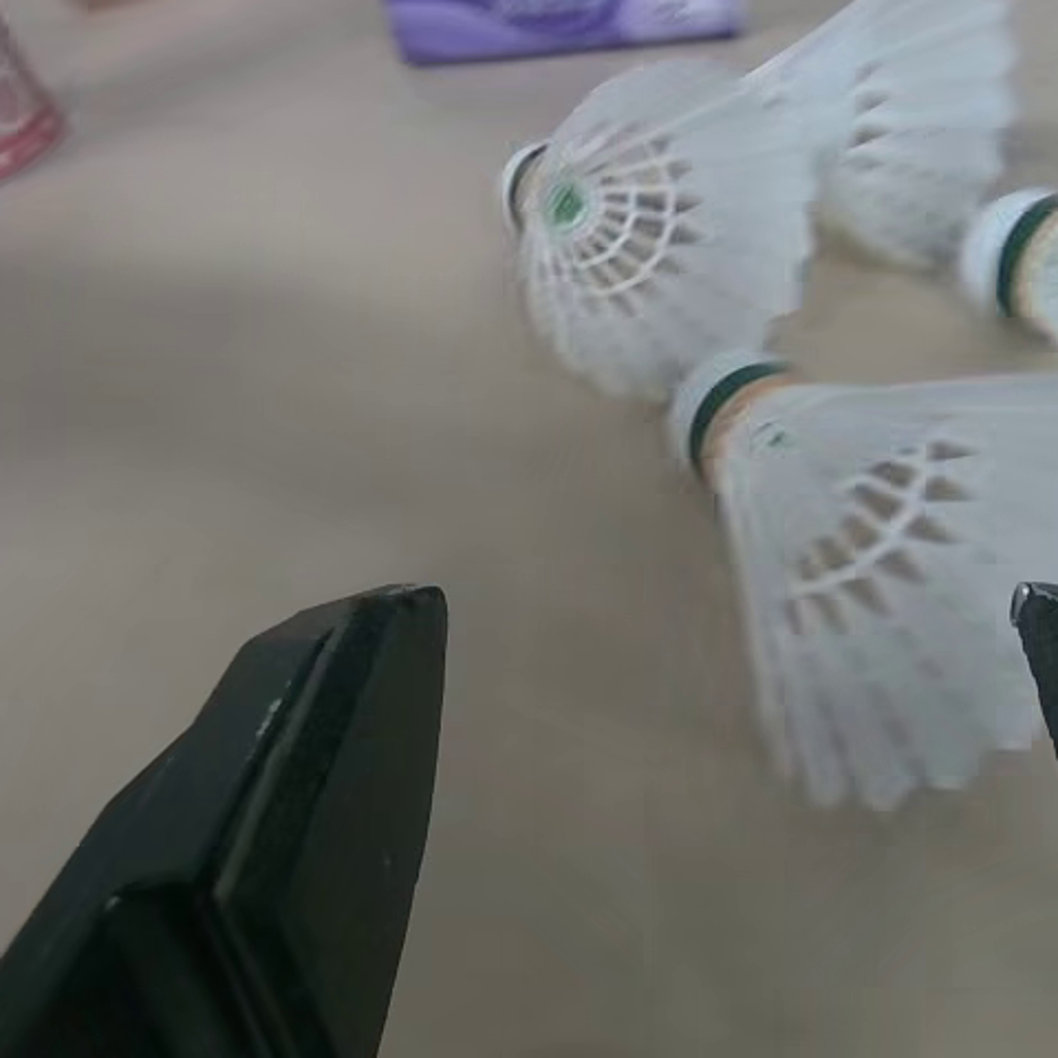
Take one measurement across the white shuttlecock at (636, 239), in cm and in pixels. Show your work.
Real size ≈ 6.4 cm
Opposite edges: (527, 301), (801, 146)
Size in the image = √((801 - 527)² + (301 - 146)²) = 315 px
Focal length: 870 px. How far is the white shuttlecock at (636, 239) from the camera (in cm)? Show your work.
Depth = focal length × real size / size in the image = 870 × 6.4 / 315 = 17.7 cm
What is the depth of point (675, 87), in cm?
17.9
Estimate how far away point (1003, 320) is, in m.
0.177
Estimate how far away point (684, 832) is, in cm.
11.7
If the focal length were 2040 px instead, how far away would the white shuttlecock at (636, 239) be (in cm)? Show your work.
Depth = focal length × real size / size in the image = 2040 × 6.4 / 315 = 41.4 cm
